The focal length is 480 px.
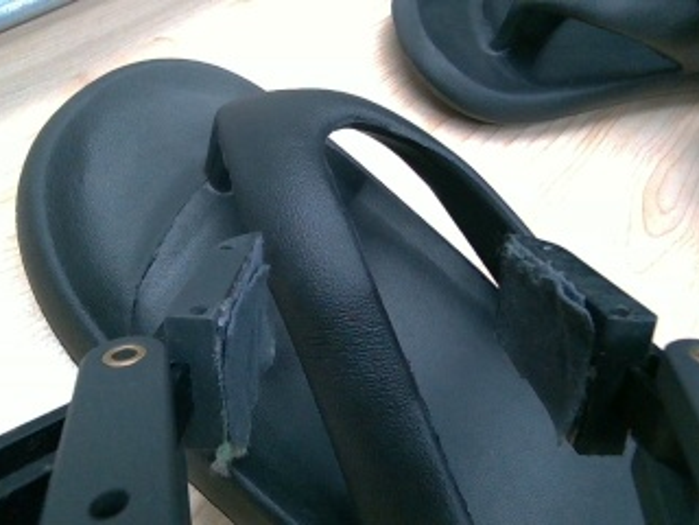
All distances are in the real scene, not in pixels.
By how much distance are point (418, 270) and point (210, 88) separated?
10.3cm

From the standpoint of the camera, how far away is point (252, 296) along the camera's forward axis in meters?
0.087

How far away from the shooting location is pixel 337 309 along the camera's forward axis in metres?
0.109

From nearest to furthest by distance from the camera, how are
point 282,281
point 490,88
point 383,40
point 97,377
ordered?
point 97,377, point 282,281, point 490,88, point 383,40

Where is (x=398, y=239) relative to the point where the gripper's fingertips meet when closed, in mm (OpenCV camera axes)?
(10, -10, 54)

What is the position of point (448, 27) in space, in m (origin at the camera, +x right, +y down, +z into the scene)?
(0.049, -0.117, 0.237)

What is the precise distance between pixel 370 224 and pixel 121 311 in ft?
0.275

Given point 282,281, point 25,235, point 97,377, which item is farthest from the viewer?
point 25,235

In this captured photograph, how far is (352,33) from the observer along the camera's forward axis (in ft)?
0.797

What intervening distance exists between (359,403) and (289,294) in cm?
3.0

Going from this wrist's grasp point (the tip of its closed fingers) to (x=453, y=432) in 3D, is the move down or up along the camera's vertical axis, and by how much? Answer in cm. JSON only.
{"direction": "down", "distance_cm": 4.6}

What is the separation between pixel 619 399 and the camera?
0.252 ft

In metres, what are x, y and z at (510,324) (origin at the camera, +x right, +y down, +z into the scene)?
(0.033, 0.013, 0.100)

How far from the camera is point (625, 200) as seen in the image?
0.810ft

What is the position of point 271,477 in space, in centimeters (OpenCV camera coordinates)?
(-1.7, 4.7, 10.3)

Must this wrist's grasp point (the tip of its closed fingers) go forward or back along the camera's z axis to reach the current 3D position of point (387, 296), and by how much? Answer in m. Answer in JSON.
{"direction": "forward", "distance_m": 0.046}

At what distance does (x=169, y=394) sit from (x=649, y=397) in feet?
0.225

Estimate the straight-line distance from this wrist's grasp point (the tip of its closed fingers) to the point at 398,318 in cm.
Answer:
4.6

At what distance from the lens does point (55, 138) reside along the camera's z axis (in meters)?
0.149

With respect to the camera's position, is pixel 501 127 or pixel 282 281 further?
pixel 501 127

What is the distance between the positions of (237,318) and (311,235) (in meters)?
0.035

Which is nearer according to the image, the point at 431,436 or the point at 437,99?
the point at 431,436

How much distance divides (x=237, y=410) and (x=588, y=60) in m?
0.266

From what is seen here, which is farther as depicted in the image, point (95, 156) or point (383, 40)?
point (383, 40)

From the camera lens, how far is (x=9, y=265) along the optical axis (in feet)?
0.476

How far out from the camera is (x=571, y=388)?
8.1 cm

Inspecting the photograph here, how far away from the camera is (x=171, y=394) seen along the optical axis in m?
0.062
